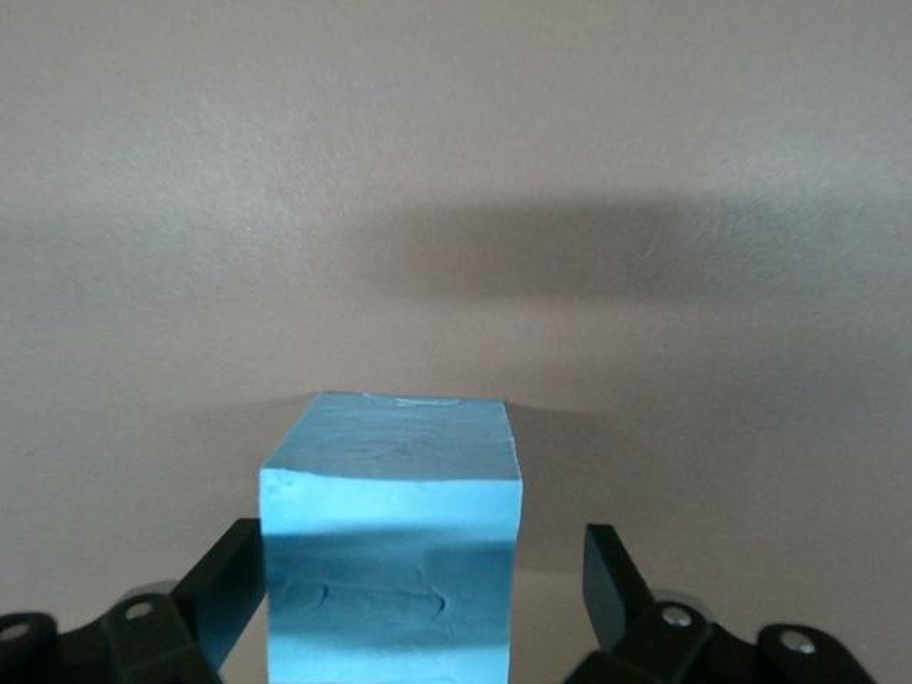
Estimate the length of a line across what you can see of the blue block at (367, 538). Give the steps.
Real size: about 5.6 cm
Endpoints: (265, 538), (515, 538)
Size in pixels = 515 - 265 = 250 px
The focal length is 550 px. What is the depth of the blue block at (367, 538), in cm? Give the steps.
Depth = focal length * real size / size in pixels = 550 * 5.6 / 250 = 12.3 cm
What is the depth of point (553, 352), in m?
0.18
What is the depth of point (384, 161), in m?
0.16
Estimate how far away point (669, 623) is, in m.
0.10
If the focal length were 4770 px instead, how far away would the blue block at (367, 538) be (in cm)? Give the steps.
Depth = focal length * real size / size in pixels = 4770 * 5.6 / 250 = 106.8 cm
